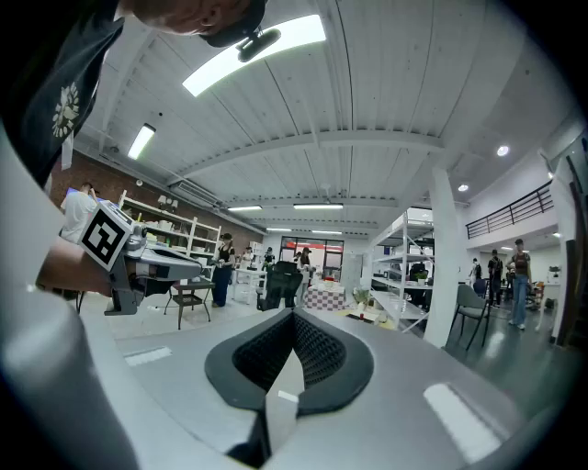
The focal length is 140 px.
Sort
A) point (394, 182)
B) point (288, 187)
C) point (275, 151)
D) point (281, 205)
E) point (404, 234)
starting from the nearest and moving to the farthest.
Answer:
point (404, 234), point (275, 151), point (394, 182), point (288, 187), point (281, 205)

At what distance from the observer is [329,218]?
500.9cm

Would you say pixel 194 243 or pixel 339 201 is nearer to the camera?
pixel 339 201

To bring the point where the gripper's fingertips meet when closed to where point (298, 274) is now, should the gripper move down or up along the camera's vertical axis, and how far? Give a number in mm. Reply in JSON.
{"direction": "down", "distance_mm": 459}

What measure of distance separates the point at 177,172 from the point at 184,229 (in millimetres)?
1618

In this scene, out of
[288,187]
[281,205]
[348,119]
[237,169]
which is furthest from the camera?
[281,205]

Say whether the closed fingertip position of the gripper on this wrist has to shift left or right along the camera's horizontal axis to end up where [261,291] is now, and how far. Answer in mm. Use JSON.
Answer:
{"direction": "left", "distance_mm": 491}

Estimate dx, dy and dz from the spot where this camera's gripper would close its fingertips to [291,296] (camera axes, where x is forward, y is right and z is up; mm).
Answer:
(1867, -30, -810)

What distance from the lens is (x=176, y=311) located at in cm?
182.8

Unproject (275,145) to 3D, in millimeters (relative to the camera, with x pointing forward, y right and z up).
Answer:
(1773, -275, 1357)

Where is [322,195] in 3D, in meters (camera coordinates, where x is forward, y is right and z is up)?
(3.460, 0.721, 1.117)

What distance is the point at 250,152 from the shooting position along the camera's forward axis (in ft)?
6.26

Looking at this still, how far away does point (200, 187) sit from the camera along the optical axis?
3406 mm

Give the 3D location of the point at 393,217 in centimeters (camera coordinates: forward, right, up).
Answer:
(333.8, 275.7, 61.1)

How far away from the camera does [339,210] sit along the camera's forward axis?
4.10 metres

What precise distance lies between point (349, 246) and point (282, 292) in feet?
13.85

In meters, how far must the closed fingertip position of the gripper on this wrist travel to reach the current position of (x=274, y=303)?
1.95

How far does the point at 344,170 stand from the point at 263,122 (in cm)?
158.4

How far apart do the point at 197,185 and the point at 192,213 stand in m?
1.03

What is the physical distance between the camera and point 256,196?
3953 mm

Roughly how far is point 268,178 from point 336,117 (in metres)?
1.94

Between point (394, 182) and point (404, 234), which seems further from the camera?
point (394, 182)

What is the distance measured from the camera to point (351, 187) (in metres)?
2.83

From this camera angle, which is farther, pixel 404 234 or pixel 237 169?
pixel 237 169

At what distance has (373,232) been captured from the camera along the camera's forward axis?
4998mm

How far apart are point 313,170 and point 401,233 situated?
1964 millimetres

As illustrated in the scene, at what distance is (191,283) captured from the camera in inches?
67.32
